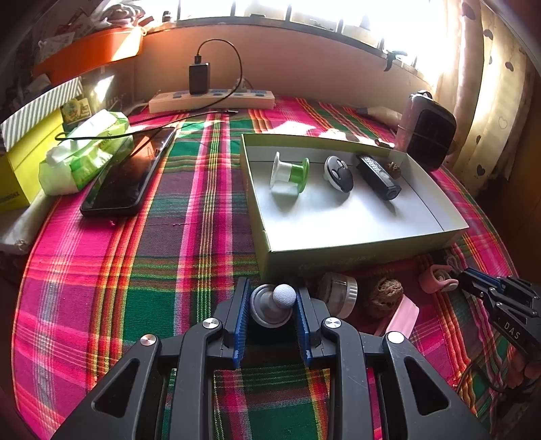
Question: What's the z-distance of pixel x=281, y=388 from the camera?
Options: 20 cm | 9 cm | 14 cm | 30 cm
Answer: 9 cm

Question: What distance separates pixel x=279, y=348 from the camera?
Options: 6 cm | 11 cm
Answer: 11 cm

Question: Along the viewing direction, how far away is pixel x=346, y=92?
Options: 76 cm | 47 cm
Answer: 47 cm

